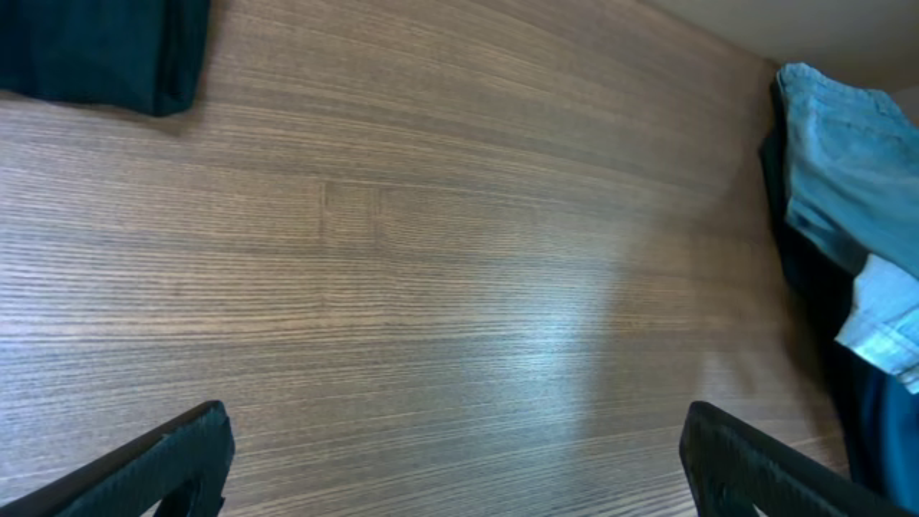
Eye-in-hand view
Measured along the approach axis, the fingertips are short of the dark garment at (94, 50) by seventeen centimetres.
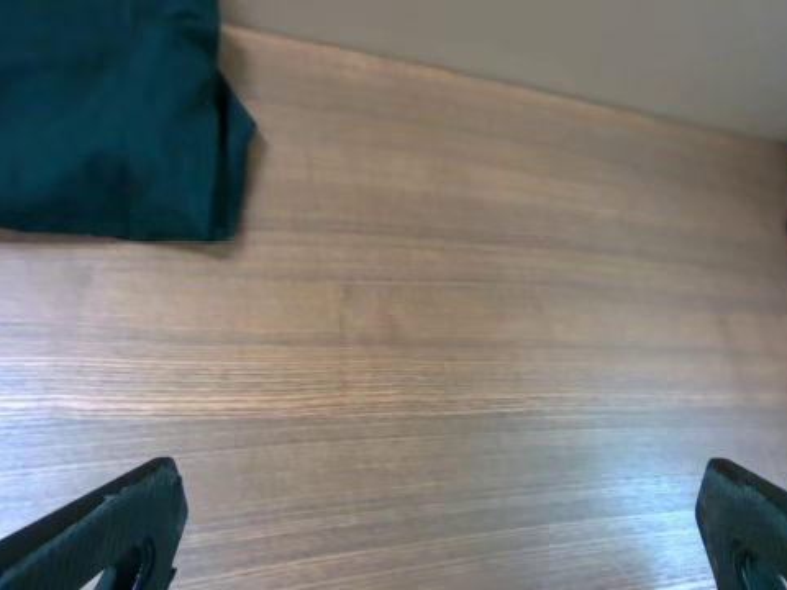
Measured along the approach axis, the fingertips are short of the dark garment at (89, 125) by twenty-seven centimetres.
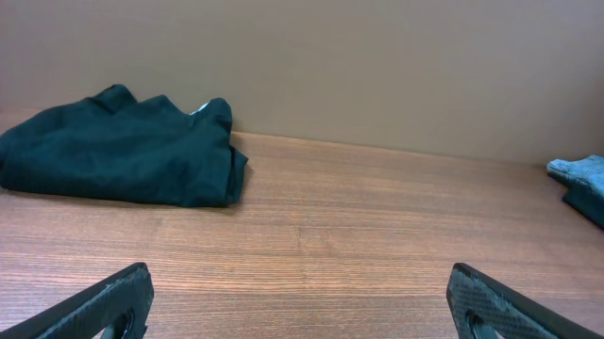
Measured along the approach axis, the fingertips are short of the dark garment at (109, 147) by twenty-nine centimetres.
